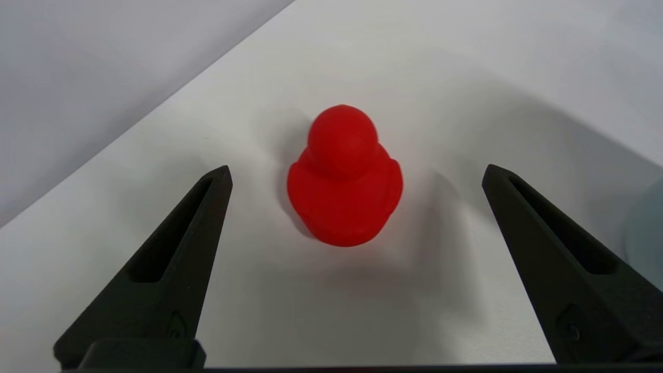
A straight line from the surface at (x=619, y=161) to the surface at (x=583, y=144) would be 0.016 meters long.
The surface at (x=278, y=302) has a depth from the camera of 0.138 meters.
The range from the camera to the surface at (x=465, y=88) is 0.175 meters.
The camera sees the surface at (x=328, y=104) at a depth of 0.177 meters.
